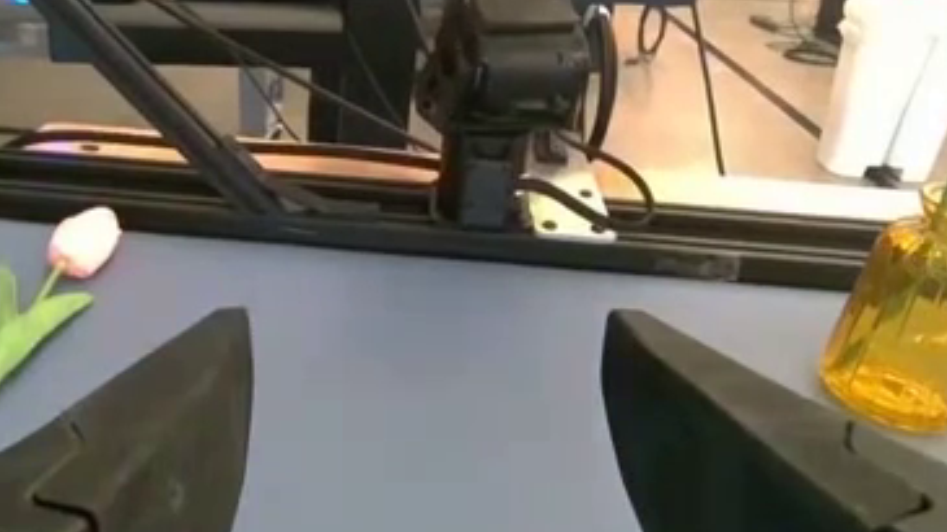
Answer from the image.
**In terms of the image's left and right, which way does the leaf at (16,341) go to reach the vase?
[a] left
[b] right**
b

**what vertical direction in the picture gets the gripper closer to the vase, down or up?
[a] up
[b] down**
b

